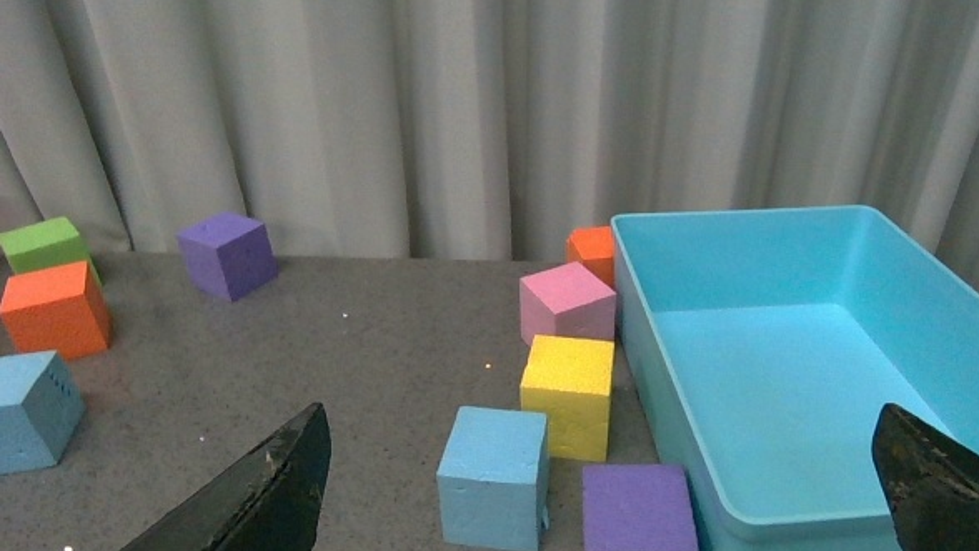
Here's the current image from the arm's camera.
To bring the tool in line with the blue block, nudge it left.
The horizontal offset in the image from the tool tip to the purple cube is 4.7 centimetres to the right.
In the camera picture, the jaws need to travel toward the blue block by going down.
Projected onto the approach axis, the distance from the fingertips to the blue block comes to 19.0 centimetres.
Seen from the hand camera, aiming at the purple cube calls for a shift down.
Measured along the approach axis, the fingertips are short of the purple cube by 14.8 centimetres.
